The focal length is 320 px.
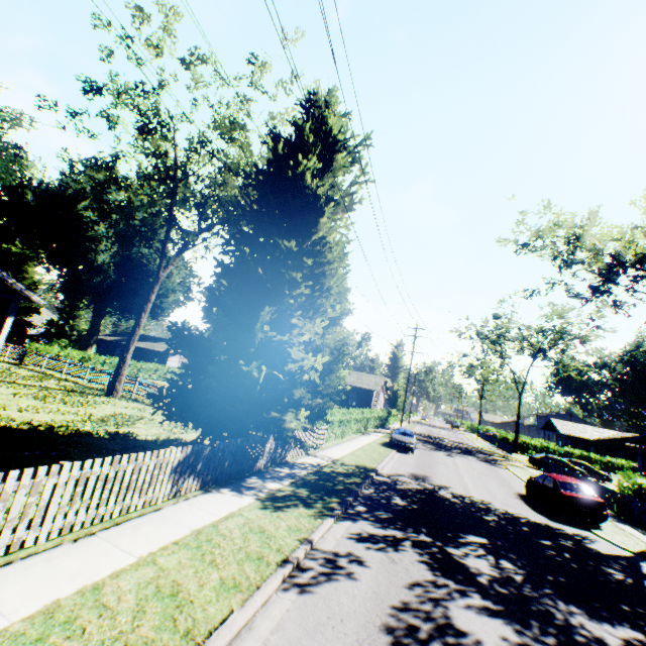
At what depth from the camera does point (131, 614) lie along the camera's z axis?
4.20 m

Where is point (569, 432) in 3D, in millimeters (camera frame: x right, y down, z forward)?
(41283, 18320, 54031)

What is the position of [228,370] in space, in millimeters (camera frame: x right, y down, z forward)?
(-3465, 1760, 11859)

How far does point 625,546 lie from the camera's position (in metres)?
12.0

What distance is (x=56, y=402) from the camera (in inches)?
627

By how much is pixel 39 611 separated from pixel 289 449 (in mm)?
10791

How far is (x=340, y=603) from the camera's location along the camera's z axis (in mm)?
5496

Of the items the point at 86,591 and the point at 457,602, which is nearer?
the point at 86,591

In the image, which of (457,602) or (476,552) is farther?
(476,552)

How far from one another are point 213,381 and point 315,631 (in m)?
6.88

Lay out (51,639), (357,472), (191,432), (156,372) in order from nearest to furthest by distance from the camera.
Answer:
(51,639) < (357,472) < (191,432) < (156,372)

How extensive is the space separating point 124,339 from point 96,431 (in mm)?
46632

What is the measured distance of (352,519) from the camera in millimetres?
9289

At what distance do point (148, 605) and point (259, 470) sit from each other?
7.31 m

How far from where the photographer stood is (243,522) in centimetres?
740

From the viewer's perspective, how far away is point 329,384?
12859 millimetres

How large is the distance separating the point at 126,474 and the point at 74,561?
5.85 feet

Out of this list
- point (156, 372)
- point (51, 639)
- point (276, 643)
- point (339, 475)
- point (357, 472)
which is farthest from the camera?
point (156, 372)

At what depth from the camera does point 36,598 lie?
4.14m

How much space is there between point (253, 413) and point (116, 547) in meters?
5.17

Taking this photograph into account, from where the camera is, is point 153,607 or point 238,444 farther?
point 238,444

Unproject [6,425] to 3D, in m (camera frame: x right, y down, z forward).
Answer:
(-10.56, 3.42, 10.78)

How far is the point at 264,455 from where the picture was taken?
12.2 meters
